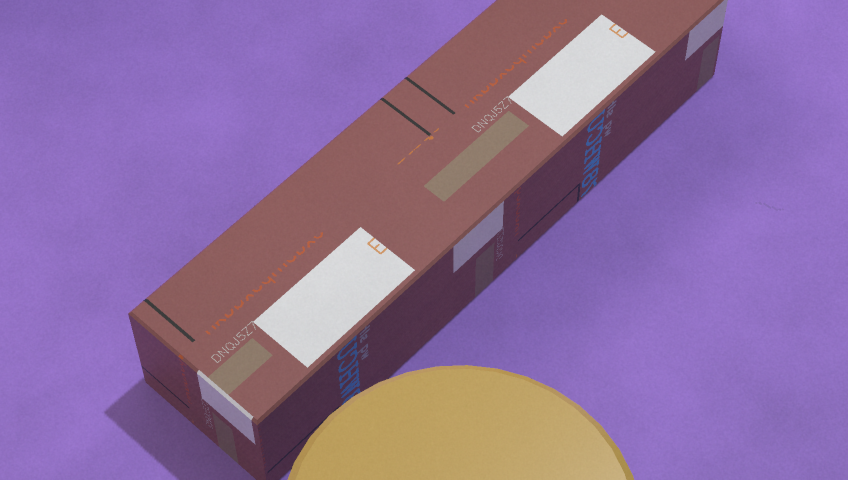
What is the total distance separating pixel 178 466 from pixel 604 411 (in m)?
0.116

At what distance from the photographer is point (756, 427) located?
552 millimetres

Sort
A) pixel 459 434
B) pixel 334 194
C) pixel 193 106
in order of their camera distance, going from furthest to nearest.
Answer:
pixel 193 106 → pixel 334 194 → pixel 459 434

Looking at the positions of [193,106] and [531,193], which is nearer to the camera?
[531,193]

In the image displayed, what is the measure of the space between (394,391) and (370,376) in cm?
11.9

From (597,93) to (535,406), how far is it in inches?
6.23

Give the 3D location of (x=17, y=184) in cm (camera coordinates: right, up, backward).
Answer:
(-11.9, 1.6, -59.7)

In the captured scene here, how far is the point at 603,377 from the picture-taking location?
0.561m

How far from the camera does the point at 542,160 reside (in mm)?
554

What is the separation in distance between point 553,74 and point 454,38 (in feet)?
0.100

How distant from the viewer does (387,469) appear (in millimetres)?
421

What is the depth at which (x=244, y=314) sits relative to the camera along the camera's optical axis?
20.78 inches

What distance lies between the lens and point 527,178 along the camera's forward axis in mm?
551

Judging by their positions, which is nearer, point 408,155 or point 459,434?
point 459,434

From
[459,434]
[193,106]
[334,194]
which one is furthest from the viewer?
[193,106]

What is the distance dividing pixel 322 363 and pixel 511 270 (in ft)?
0.268

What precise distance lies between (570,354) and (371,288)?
6.6cm

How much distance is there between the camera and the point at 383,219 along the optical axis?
1.783ft

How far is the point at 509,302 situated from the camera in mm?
574

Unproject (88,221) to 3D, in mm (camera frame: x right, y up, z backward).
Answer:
(-97, 5, -590)

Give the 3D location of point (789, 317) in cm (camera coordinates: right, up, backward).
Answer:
(10.2, -2.2, -57.1)

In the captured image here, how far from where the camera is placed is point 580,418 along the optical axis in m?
0.427
